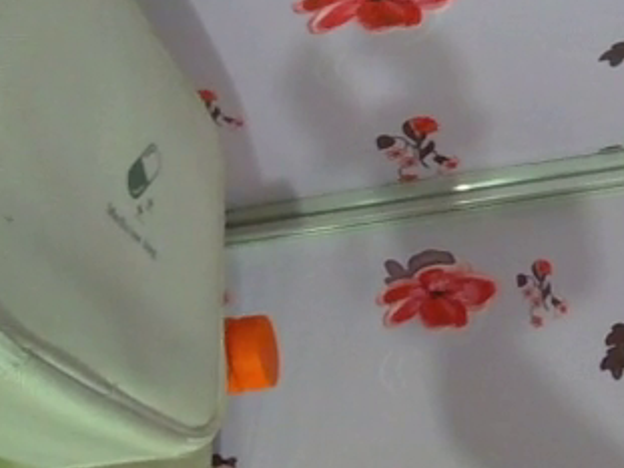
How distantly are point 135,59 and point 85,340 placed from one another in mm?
157

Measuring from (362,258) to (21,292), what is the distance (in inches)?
21.17

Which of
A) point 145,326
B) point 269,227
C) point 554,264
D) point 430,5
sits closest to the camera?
point 145,326

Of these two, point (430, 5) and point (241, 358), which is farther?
point (430, 5)

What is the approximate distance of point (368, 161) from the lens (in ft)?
2.533

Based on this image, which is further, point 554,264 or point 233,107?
point 554,264

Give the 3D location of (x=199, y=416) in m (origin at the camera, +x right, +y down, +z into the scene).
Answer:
(-0.062, 0.103, 0.455)

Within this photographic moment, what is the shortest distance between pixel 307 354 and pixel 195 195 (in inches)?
13.19

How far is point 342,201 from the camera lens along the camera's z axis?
825 mm

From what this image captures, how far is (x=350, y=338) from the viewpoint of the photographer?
2.576ft

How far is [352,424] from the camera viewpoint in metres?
0.749

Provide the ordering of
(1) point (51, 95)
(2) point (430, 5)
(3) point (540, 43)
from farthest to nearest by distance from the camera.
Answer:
1. (3) point (540, 43)
2. (2) point (430, 5)
3. (1) point (51, 95)

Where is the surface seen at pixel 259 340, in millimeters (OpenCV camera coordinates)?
(-34, 72, 540)

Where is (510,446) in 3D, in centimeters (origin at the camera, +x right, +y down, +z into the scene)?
(18.4, 19.7, 70.4)

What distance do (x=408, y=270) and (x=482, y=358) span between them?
120 millimetres

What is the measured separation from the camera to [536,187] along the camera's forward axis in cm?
78.7

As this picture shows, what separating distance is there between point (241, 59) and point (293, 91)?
0.058 metres

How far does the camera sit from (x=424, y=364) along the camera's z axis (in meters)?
0.756

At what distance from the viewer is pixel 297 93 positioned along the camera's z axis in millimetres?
672

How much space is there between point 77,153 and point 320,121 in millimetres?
371

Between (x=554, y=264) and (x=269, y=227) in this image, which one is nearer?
(x=554, y=264)

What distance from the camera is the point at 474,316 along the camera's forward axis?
2.506ft

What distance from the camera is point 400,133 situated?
2.398 ft
